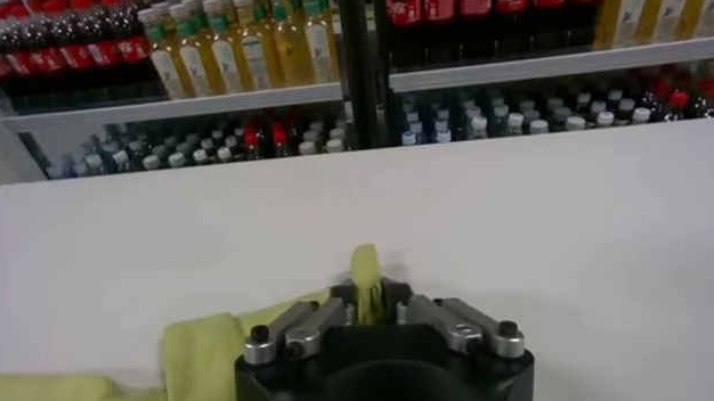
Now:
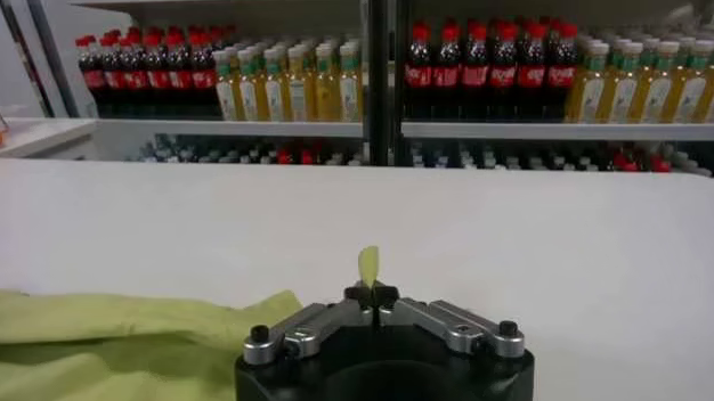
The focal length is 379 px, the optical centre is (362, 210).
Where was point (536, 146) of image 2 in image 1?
[554, 82]
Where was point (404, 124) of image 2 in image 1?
[392, 77]
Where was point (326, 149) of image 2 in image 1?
[302, 118]
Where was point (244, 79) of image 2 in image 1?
[184, 43]
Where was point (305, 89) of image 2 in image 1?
[262, 46]
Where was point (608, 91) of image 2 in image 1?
[652, 1]
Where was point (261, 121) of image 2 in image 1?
[215, 94]
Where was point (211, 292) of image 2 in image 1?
out of view
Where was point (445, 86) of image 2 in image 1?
[440, 19]
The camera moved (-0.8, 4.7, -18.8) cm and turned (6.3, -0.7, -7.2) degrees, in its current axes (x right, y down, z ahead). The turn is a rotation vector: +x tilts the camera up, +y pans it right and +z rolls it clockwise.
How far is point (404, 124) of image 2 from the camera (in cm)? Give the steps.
In image 1: (392, 77)
Lens distortion: small
With the camera's turn undone = (392, 77) rotated by (-6.3, 0.7, 7.2) degrees = (409, 127)
Parallax in x = 409 - 404 = 5 px, too small to triangulate
Depth ≈ 102.9 cm
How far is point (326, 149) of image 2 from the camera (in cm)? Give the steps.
In image 1: (302, 118)
Lens distortion: small
With the camera's turn undone = (302, 118) rotated by (-6.3, 0.7, 7.2) degrees = (317, 155)
Parallax in x = 317 - 326 = -9 px, too small to triangulate
Depth ≈ 127.2 cm
